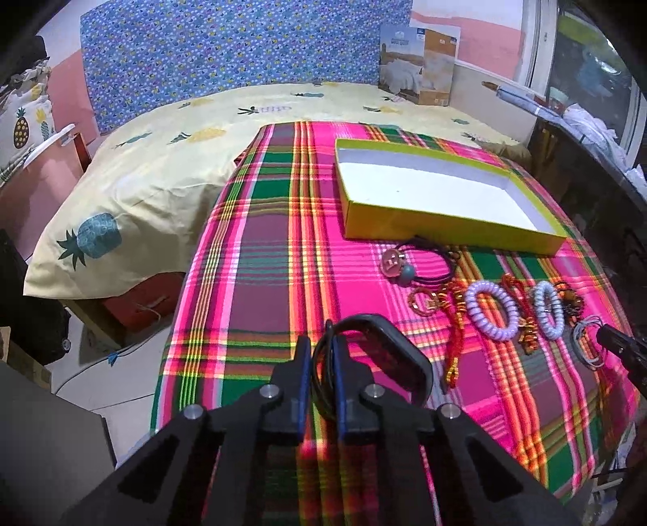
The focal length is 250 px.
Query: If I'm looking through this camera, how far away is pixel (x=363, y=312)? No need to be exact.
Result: 6 inches
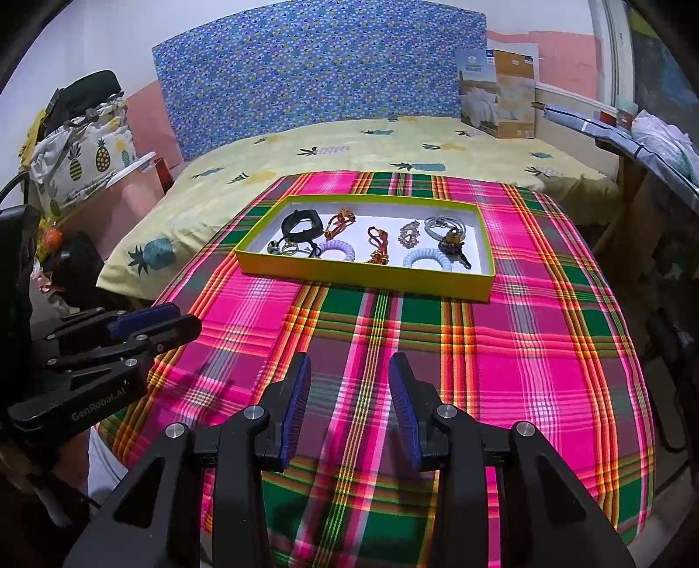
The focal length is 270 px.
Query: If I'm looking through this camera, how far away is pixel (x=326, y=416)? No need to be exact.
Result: 7 inches
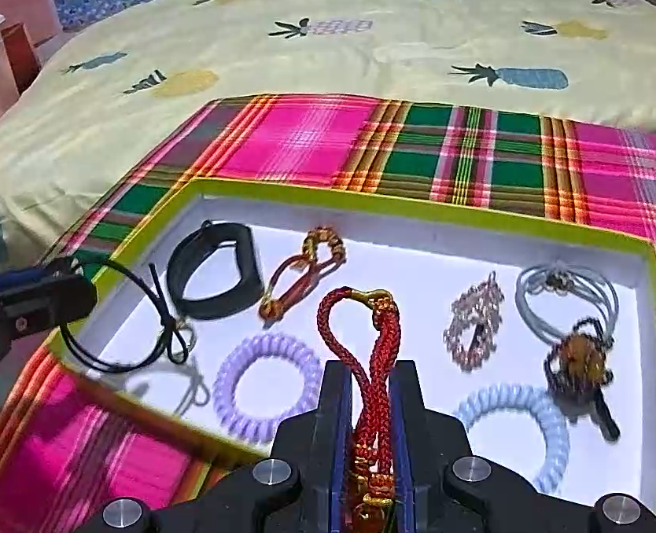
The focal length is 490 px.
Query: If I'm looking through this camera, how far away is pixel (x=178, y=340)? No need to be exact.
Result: 10 inches
